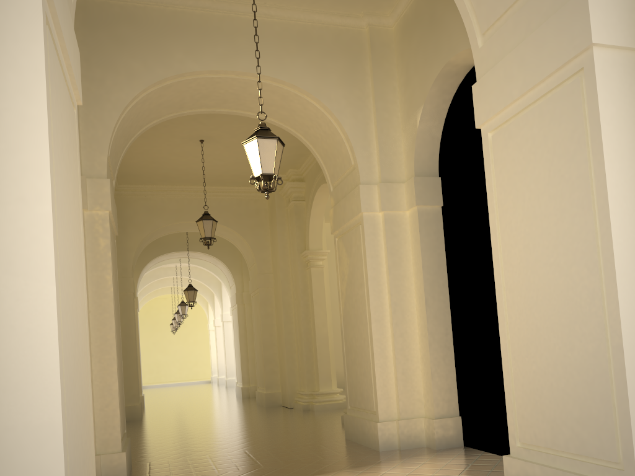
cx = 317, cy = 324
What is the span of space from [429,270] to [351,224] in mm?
1536

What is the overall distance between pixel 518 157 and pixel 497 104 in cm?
57

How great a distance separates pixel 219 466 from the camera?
7.74m

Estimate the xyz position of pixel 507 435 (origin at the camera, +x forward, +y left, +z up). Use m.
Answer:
(6.91, -2.42, -1.41)

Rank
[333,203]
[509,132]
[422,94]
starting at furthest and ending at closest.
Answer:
1. [333,203]
2. [422,94]
3. [509,132]

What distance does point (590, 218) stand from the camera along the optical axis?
158 inches

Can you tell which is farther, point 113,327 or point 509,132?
point 113,327

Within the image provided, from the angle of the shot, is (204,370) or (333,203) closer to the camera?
(333,203)

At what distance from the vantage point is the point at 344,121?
823 cm

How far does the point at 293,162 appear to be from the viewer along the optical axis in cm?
1439

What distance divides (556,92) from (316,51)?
193 inches

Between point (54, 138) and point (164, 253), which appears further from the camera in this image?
point (164, 253)

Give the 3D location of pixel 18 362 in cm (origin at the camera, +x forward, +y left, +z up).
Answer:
(270, 149, -19)

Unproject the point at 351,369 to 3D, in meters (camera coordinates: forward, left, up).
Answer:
(9.06, -0.56, -0.75)

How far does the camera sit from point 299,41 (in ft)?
26.6

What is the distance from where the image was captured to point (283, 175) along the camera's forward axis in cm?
1531

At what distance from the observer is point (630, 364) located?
3.81 metres

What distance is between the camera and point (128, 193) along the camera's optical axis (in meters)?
15.3

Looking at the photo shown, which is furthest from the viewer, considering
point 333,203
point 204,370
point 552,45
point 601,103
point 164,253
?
point 204,370

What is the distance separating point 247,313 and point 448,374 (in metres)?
13.5

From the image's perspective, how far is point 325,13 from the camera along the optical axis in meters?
8.13

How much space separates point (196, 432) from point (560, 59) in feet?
31.7

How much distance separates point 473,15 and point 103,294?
5.32m
